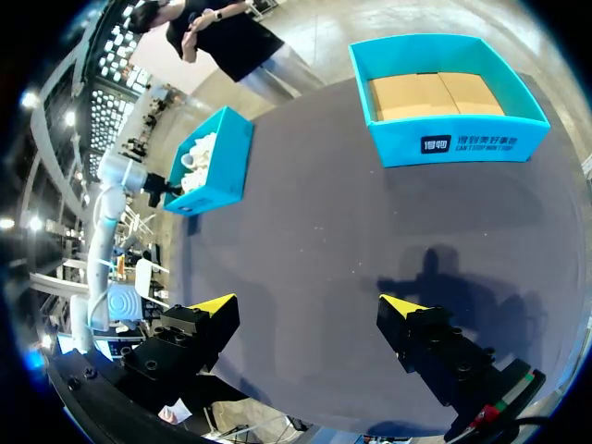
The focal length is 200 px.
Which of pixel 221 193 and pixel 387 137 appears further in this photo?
pixel 221 193

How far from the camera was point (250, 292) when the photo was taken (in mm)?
489

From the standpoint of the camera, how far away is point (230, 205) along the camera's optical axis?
23.26 inches

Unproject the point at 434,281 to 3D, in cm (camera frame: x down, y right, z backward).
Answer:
(9.7, 22.5, -28.8)

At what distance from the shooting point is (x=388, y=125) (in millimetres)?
241

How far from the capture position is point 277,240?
0.472 meters

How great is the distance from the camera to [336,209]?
409 millimetres

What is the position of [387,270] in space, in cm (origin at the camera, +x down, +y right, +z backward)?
(8.0, 14.5, -33.6)

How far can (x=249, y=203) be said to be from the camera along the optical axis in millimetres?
546

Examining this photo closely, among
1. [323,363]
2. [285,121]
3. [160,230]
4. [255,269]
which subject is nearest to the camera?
[323,363]

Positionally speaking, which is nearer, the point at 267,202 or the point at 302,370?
the point at 302,370

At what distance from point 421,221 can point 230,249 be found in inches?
20.08

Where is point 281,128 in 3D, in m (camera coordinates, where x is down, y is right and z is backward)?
(-0.309, -0.085, -0.545)

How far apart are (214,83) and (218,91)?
32.88 inches

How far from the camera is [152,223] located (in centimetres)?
329.7

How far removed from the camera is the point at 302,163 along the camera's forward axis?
47.7cm

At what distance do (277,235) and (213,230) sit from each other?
0.293 metres

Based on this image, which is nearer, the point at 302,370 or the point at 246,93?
the point at 302,370

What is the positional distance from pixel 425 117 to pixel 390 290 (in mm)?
300

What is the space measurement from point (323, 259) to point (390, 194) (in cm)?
19.2

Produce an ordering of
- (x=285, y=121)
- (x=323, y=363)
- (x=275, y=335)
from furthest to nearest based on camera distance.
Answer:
(x=285, y=121)
(x=275, y=335)
(x=323, y=363)

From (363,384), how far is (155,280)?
401.1cm

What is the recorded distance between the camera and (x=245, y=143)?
1.916 ft
